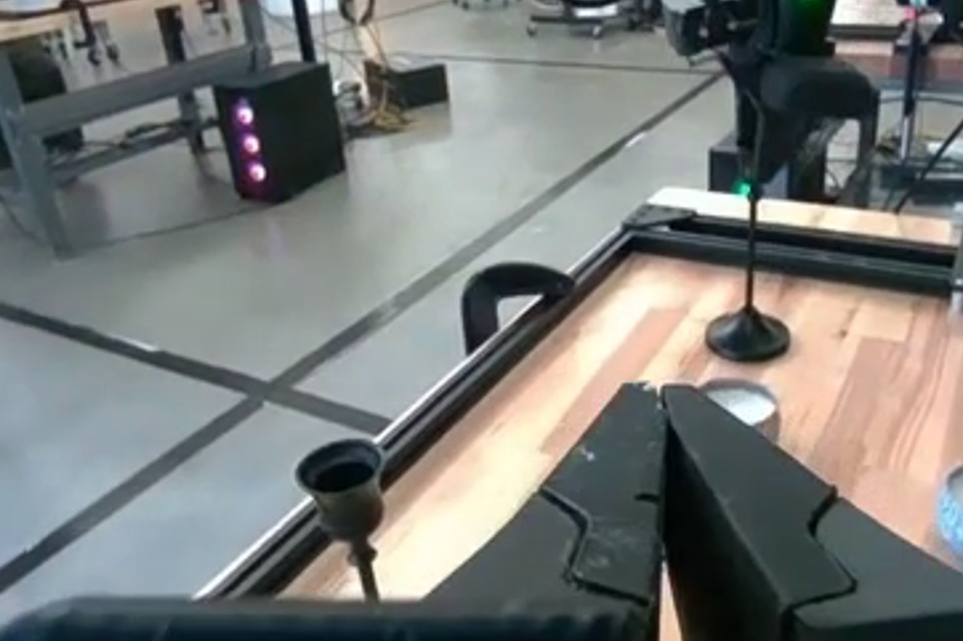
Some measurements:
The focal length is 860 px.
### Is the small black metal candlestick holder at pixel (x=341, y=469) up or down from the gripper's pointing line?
down

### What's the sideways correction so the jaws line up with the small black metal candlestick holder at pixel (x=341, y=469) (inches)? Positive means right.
-4.1

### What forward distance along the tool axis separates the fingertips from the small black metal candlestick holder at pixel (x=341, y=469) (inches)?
7.4

